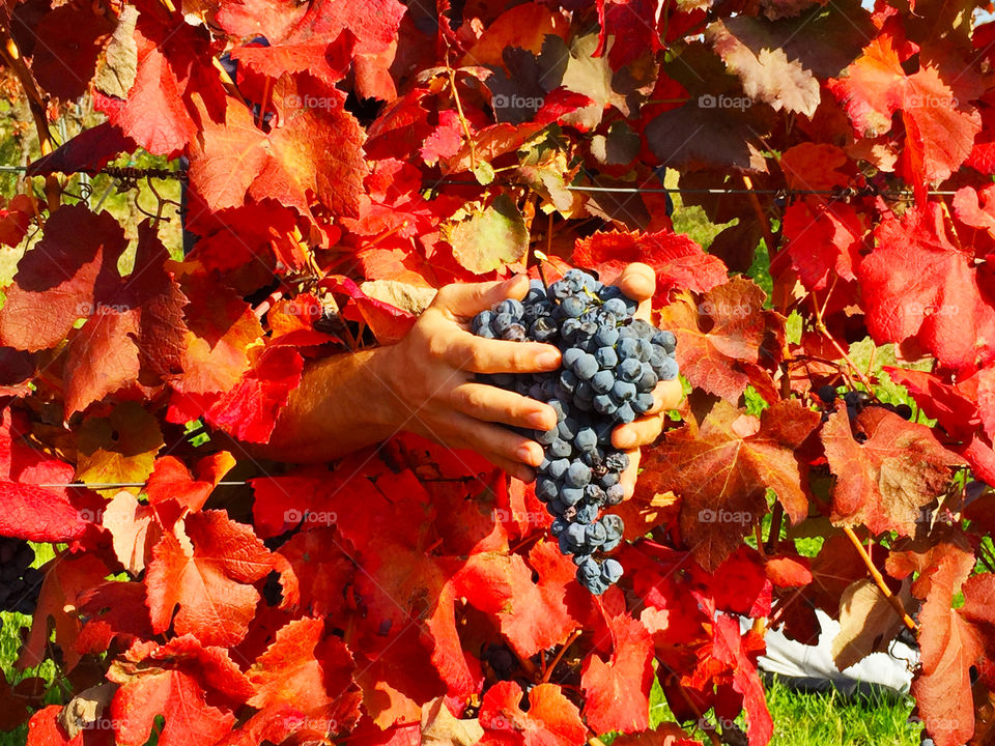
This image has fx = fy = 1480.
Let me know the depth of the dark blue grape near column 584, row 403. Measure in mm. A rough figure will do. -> 871 millimeters
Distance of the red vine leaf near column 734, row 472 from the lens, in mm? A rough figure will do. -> 1000 millimeters
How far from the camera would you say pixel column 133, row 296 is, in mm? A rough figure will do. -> 954 millimeters
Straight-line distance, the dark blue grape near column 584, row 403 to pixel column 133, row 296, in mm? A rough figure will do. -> 305 millimeters
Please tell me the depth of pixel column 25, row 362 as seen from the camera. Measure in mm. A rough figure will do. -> 1035 millimeters
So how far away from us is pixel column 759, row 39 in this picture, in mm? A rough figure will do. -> 988 millimeters
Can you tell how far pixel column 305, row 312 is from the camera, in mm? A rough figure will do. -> 992 millimeters
